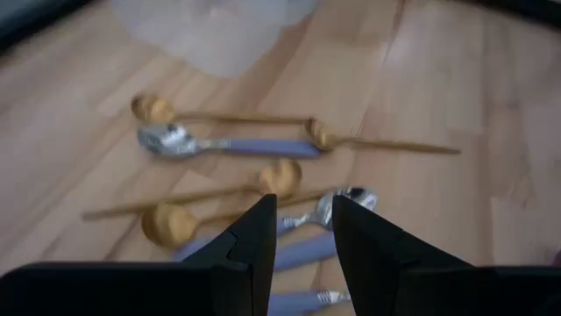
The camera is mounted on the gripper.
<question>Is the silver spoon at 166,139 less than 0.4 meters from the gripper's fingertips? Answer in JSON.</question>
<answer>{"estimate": true}</answer>
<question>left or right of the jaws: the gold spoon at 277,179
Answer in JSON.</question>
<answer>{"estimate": "left"}</answer>
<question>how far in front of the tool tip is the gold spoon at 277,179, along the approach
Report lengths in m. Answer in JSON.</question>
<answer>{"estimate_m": 0.130}</answer>
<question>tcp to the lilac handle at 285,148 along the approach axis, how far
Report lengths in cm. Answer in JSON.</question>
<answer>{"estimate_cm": 16.5}</answer>
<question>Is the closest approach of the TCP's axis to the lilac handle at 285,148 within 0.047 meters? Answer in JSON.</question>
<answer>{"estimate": true}</answer>
